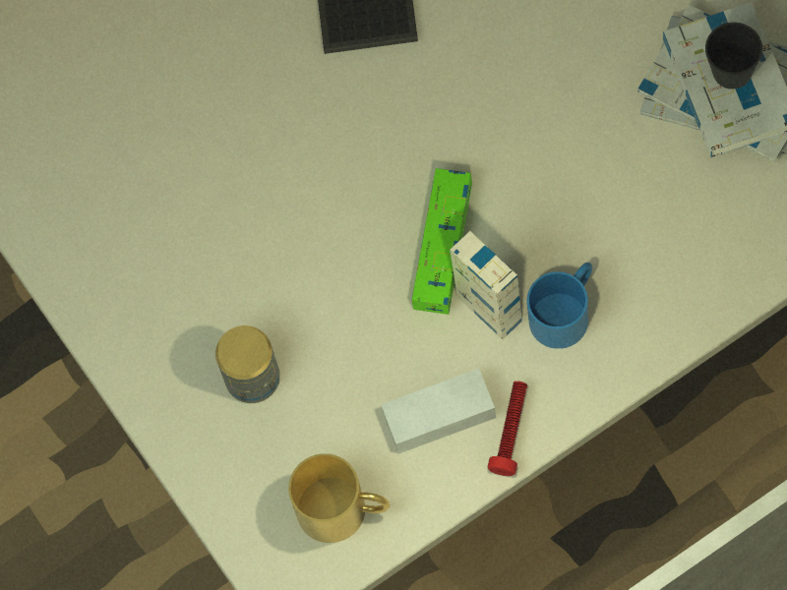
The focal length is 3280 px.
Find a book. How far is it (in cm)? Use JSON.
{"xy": [719, 104], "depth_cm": 439.5}
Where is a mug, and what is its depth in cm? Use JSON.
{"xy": [559, 308], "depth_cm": 435.8}
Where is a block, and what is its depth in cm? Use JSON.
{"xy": [439, 411], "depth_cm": 427.9}
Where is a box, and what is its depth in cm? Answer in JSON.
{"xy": [486, 284], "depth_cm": 419.1}
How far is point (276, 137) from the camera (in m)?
4.474
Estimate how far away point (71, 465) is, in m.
5.073
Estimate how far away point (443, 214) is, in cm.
437.6
